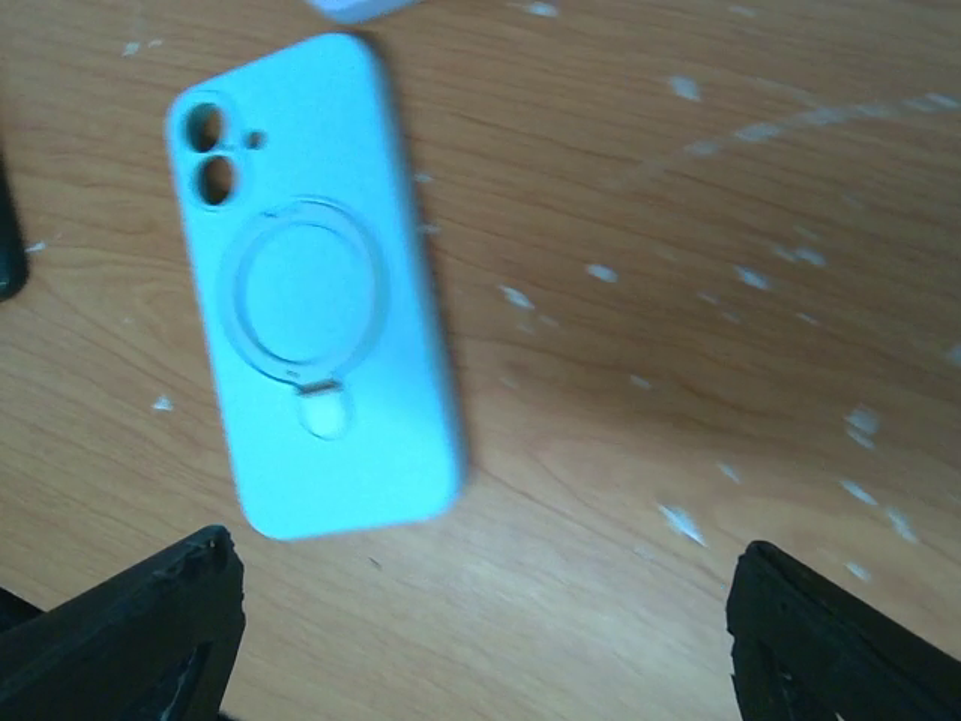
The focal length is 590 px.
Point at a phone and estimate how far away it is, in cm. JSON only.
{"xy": [295, 187], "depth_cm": 18.1}
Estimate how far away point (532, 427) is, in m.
0.18
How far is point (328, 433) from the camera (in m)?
0.18
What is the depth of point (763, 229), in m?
0.16
